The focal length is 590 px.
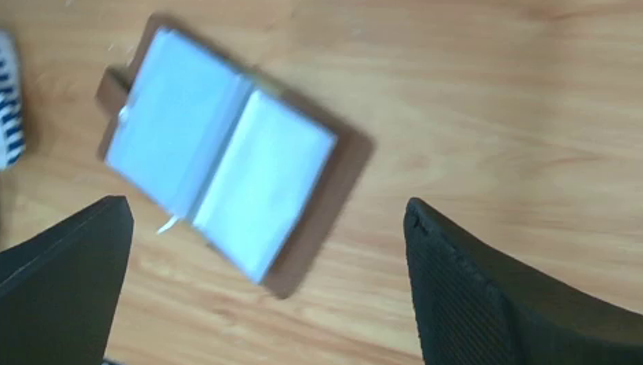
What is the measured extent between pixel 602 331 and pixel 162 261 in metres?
0.33

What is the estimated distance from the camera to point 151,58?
1.115 feet

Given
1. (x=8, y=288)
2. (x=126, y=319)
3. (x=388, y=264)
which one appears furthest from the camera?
(x=126, y=319)

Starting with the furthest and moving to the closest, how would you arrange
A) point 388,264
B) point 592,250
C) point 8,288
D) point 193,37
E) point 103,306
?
point 193,37 → point 388,264 → point 592,250 → point 103,306 → point 8,288

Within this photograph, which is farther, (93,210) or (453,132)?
(453,132)

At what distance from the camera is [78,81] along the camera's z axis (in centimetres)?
38.0

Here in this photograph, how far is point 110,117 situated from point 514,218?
251 millimetres

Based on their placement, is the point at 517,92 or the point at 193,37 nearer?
the point at 517,92

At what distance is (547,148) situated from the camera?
0.28m

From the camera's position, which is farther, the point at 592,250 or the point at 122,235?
the point at 592,250

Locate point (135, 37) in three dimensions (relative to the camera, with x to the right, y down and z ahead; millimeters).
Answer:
(-118, -91, 359)

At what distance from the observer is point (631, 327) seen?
0.248 feet

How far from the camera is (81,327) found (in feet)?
0.38

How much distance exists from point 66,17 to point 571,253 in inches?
13.14

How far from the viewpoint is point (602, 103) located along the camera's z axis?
0.27 metres

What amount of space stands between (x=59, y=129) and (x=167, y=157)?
10.3cm

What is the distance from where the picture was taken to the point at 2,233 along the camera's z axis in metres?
0.43

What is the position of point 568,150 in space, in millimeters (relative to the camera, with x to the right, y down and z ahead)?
(113, -15, 278)

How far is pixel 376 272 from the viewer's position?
1.054 feet

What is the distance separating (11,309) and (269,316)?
0.883 feet

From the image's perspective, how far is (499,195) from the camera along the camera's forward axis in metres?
0.29

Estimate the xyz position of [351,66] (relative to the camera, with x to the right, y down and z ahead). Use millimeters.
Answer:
(16, -62, 310)
